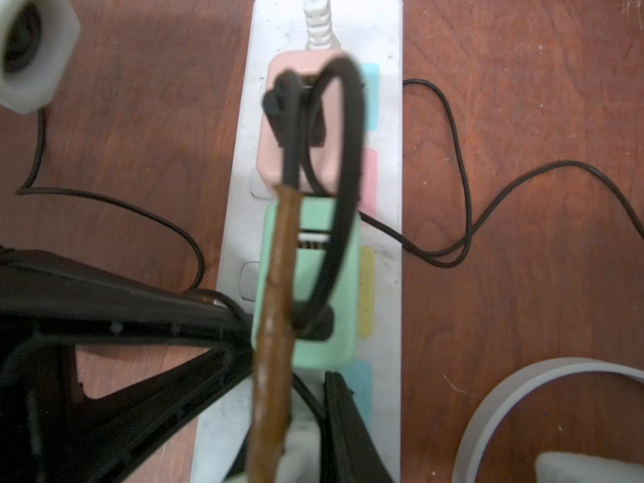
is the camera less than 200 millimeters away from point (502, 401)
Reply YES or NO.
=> YES.
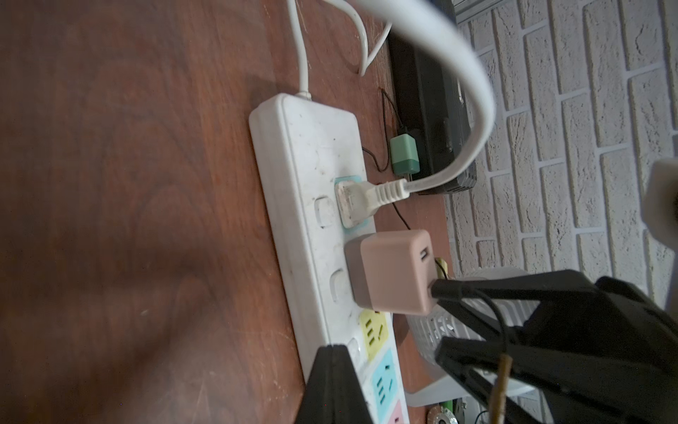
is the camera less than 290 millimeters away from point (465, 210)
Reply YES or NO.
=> NO.
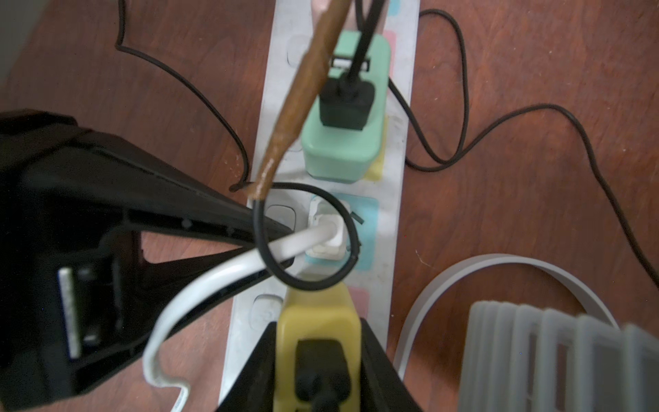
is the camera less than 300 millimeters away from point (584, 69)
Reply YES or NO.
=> YES.
